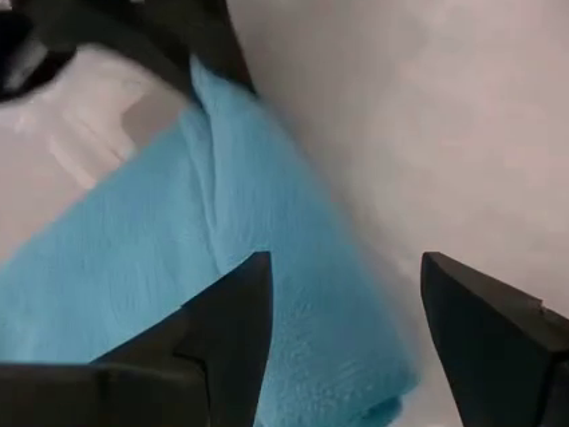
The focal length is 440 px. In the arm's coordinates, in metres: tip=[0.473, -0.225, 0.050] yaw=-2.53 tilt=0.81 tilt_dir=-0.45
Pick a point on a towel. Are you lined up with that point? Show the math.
Towel: at (134, 221)
Going straight down, the gripper lands at: (407, 292)
Offset right in the image ≈ -0.137 m
Offset up in the image ≈ 0.042 m
Image right, in the arm's axes = (cos(yaw), sin(yaw)) = (cos(-2.53), sin(-2.53)) = (-0.819, -0.574)
Image up, in the arm's axes = (-sin(yaw), cos(yaw)) = (0.574, -0.819)
Move = offset right × image right + offset up × image up = -0.137 × (-0.819, -0.574) + 0.042 × (0.574, -0.819) = (0.136, 0.044) m
New position = tip + move = (0.473, -0.225) + (0.136, 0.044) = (0.609, -0.181) m
Length of the move = √(0.136² + 0.044²) = 0.143 m
Lined up (within 0.02 m)? 0.143 ≥ 0.02, so no
